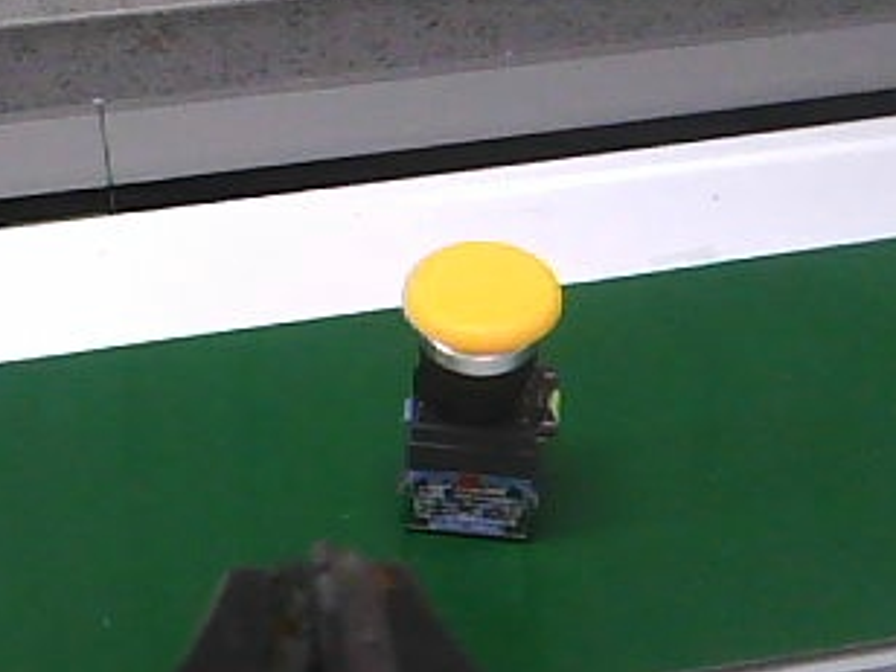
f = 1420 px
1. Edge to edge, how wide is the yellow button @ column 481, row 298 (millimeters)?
Around 36 millimeters across.
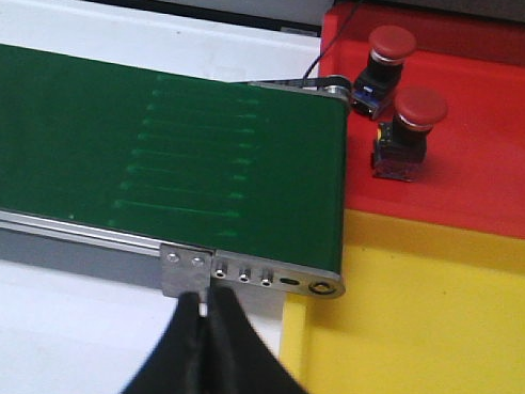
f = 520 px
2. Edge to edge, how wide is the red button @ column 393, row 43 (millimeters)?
Around 36 millimeters across.
